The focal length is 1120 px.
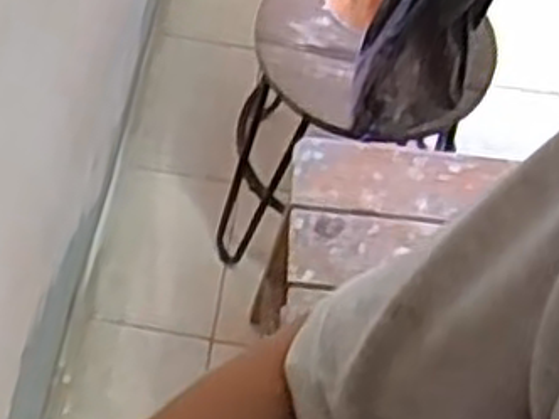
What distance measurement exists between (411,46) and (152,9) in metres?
0.651

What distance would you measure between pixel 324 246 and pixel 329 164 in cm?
11.0

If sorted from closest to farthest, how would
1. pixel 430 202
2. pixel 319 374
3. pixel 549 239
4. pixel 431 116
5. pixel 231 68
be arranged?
pixel 549 239 → pixel 319 374 → pixel 430 202 → pixel 431 116 → pixel 231 68

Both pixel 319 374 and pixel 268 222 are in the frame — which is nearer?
pixel 319 374

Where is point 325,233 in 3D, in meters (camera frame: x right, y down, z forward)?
(0.052, 0.027, 1.283)

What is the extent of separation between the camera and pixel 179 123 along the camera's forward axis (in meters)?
2.044

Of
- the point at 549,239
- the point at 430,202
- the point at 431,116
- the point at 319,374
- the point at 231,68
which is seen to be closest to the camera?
the point at 549,239

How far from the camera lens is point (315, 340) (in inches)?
17.75

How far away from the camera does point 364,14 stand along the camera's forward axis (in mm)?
1503

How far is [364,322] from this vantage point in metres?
0.422

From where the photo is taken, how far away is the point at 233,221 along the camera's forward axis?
1.753m

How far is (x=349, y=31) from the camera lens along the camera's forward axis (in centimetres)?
151.7

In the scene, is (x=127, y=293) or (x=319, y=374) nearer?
(x=319, y=374)

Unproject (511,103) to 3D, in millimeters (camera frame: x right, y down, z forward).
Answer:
(412, -190, 2061)

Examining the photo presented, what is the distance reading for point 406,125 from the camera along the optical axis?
1.467 metres

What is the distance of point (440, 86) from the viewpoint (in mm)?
1459

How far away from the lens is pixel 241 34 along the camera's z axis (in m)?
2.026

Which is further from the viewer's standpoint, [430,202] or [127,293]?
[127,293]

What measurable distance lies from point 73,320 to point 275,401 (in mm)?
1357

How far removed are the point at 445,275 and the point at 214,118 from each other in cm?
169.8

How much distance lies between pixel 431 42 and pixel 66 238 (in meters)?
0.562

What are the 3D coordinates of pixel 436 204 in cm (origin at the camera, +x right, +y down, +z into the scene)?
(17.9, -0.6, 130.7)

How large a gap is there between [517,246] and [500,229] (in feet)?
0.036
